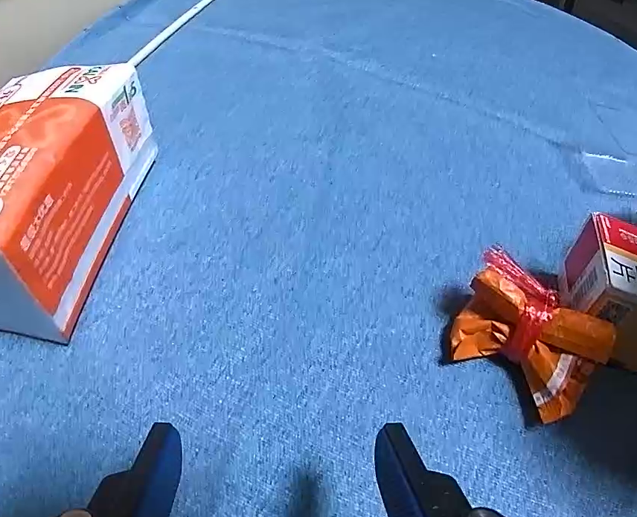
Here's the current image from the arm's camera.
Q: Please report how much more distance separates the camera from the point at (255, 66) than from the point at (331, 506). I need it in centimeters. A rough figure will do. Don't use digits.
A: twenty centimetres
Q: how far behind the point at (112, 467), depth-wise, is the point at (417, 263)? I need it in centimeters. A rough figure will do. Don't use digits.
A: seven centimetres
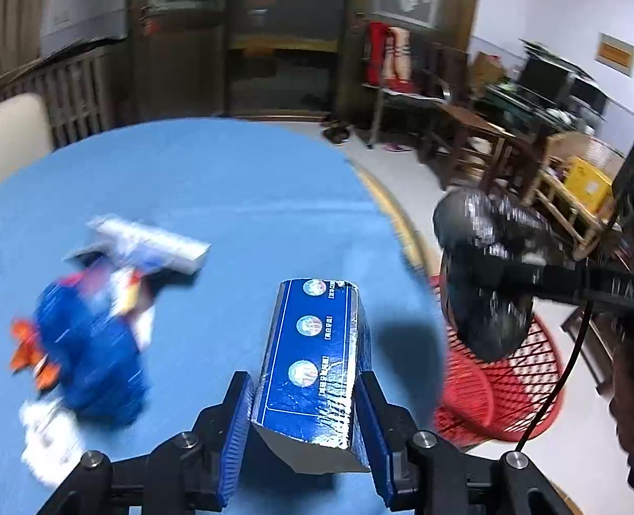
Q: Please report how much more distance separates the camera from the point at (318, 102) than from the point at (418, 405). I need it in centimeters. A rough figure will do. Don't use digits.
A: two hundred forty-nine centimetres
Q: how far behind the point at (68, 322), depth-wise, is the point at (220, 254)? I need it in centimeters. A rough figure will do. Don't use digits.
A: nineteen centimetres
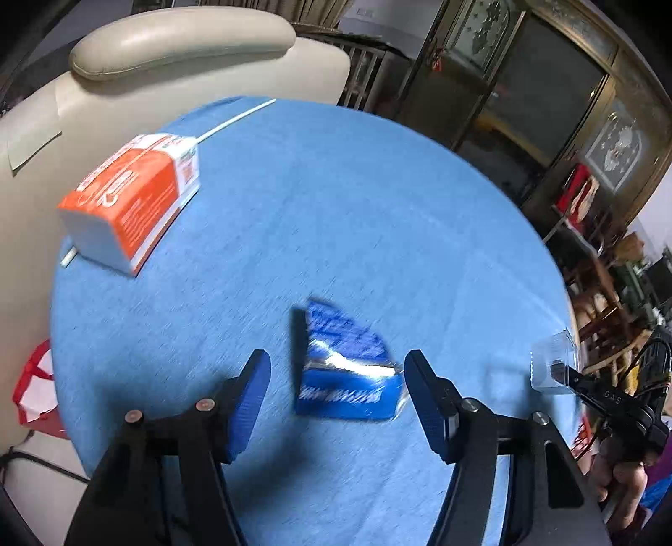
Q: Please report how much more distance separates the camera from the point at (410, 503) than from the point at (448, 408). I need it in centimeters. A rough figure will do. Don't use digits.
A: six centimetres
